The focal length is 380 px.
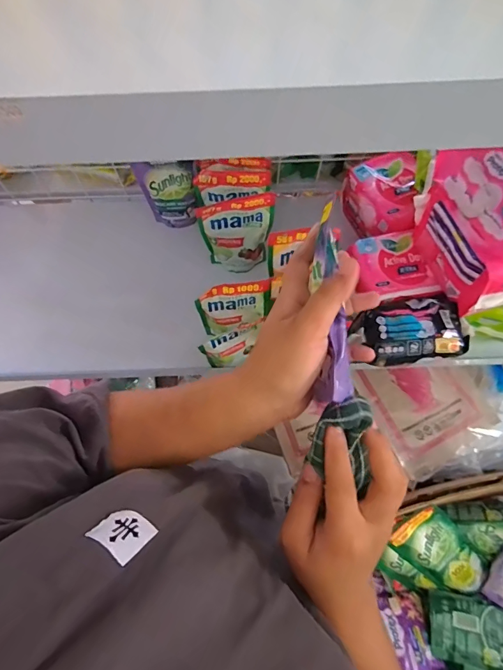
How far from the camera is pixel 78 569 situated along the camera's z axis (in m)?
0.189

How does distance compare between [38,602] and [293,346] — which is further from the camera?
[293,346]

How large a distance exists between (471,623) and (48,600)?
58.4cm

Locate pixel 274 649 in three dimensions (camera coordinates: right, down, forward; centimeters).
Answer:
(1.4, 18.9, 22.8)

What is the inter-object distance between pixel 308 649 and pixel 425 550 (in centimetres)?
37.7

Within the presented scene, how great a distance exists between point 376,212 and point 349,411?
360 mm

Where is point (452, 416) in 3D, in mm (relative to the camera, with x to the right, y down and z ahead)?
(419, 171, 790)

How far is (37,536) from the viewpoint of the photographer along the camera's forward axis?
0.625 feet

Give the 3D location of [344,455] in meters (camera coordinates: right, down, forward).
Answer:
(0.064, 0.083, 0.262)

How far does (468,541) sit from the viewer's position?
54.6 centimetres

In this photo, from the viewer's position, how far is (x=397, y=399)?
77.9cm

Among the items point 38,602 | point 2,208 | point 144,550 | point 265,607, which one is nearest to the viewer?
point 38,602

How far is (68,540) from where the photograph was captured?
20.0 centimetres

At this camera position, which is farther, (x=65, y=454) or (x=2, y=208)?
(x=2, y=208)

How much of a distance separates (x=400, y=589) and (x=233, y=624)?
464 millimetres

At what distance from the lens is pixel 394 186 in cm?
52.2

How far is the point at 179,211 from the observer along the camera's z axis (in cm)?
57.2

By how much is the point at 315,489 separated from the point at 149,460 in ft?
0.433

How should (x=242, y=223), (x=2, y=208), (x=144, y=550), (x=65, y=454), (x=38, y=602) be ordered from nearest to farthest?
(x=38, y=602), (x=144, y=550), (x=65, y=454), (x=242, y=223), (x=2, y=208)

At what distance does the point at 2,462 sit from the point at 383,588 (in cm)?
57.8

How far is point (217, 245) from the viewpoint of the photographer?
0.527 meters

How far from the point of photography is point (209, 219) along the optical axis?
47.9cm

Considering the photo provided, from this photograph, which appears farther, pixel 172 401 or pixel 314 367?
pixel 172 401
